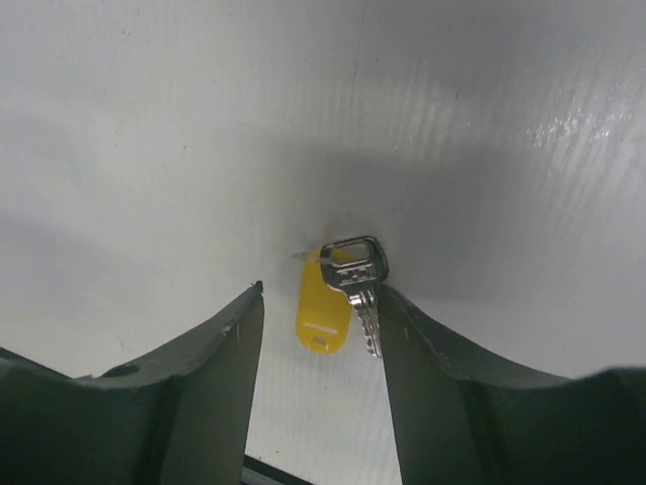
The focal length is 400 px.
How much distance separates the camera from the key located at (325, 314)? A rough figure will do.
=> Approximately 16 cm
